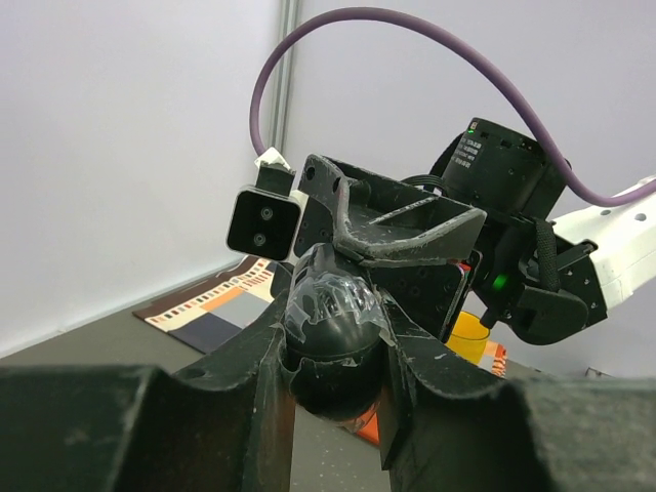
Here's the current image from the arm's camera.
**In this picture, how far from the camera is the point at (40, 111)?**
about 51.5 cm

**Which has more distance from the camera: the point at (231, 183) or the point at (582, 309)?**
the point at (231, 183)

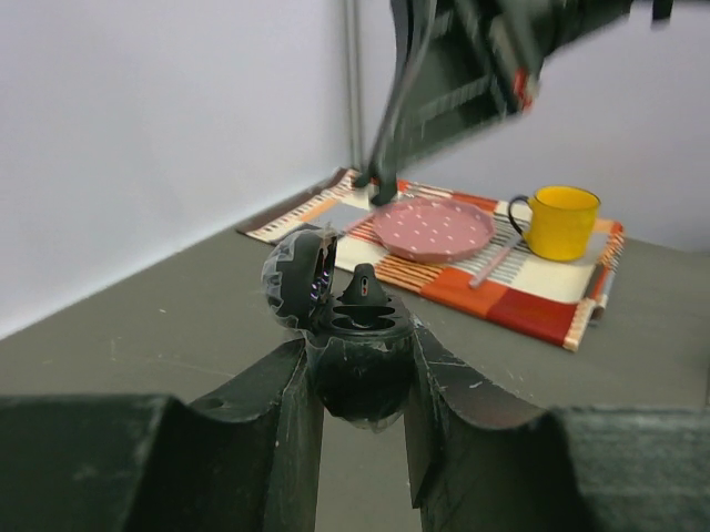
**In this picture, how far from the camera is the point at (422, 22)?**
about 23.3 cm

**Which has more distance from the camera: the point at (558, 232) or the point at (485, 203)?**
the point at (485, 203)

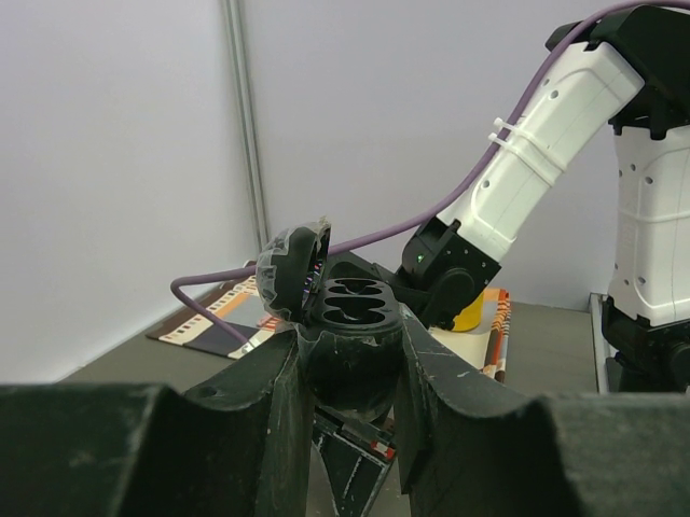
**In this picture, how far from the camera is the point at (167, 155)?**
about 78.9 cm

**Which has more distance from the camera: the point at (270, 143) or the point at (557, 247)?**
the point at (270, 143)

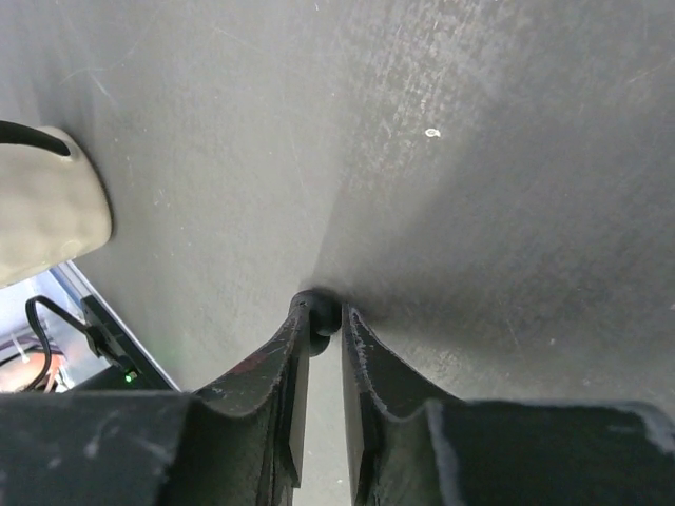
**In this picture, how far from the camera is the point at (559, 264)?**
about 9.5 cm

**Which has more distance from the camera: the point at (271, 28) or the point at (155, 75)?**
the point at (155, 75)

